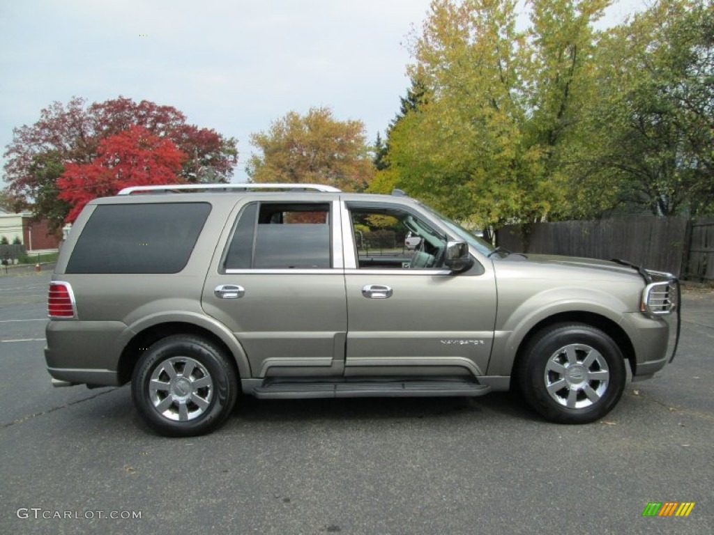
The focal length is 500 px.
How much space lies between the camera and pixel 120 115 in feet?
125

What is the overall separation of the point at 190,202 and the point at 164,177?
27846mm

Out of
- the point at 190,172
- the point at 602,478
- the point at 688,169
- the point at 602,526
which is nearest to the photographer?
the point at 602,526

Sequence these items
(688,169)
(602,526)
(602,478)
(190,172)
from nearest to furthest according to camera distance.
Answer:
(602,526) → (602,478) → (688,169) → (190,172)

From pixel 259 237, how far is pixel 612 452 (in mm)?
3053

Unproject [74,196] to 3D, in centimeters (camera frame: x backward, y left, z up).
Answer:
(-2947, 1677, 420)

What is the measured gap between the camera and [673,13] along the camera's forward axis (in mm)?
11344

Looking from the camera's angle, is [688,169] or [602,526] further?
[688,169]

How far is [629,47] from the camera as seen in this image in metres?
13.0

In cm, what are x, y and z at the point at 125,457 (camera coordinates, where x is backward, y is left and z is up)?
(-357, 166, -137)

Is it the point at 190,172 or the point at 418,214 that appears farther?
the point at 190,172

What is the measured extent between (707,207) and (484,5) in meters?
9.77

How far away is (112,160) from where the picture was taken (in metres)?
30.2

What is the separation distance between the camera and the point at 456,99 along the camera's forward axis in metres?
16.3

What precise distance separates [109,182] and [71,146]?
1155 centimetres

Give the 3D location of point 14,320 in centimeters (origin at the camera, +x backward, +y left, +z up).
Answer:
(-1065, 733, -114)

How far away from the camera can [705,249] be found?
467 inches

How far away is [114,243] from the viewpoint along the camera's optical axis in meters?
3.98

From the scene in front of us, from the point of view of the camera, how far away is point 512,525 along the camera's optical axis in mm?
2646

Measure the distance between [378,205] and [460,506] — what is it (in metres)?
2.35

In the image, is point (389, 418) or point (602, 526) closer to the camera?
point (602, 526)

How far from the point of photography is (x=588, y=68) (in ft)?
51.6

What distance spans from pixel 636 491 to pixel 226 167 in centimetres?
4892
